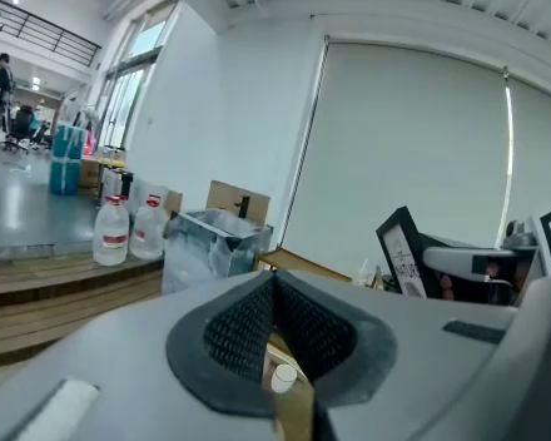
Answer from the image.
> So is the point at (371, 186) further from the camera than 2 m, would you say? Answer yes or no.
No
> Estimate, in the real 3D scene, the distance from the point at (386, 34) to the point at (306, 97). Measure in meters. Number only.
0.96
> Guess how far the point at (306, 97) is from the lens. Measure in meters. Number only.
1.23
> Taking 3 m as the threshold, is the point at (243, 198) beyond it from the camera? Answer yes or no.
No
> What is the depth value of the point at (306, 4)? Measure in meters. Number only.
0.99
